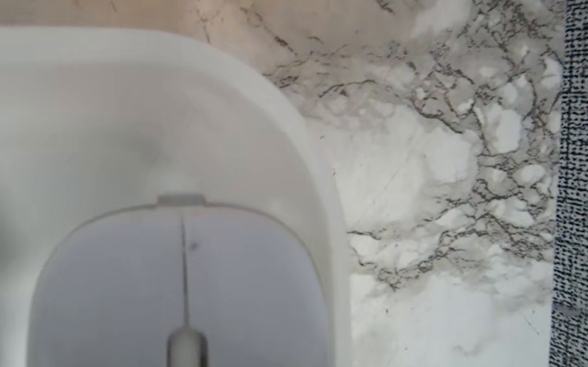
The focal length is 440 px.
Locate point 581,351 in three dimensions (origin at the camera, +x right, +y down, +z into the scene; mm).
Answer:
(185, 104, 357)

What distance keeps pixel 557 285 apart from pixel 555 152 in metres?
0.118

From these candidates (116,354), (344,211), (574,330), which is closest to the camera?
(116,354)

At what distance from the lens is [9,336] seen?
11.9 cm

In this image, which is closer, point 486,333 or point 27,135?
point 27,135

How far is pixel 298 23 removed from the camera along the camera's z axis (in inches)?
6.68

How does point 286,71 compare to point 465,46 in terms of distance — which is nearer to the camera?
point 286,71

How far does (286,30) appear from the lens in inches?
6.57

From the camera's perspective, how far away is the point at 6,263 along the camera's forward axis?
11.6cm

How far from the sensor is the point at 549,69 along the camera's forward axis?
10.67 inches

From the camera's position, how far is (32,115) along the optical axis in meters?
0.114

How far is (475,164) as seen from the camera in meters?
0.243

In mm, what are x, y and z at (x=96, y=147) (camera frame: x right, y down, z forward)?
(-62, -11, 128)

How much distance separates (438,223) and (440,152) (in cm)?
3.1

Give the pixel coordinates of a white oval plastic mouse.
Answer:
[177,277]

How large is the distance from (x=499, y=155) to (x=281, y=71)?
0.139m

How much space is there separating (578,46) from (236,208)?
1.106 feet

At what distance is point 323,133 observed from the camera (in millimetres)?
184
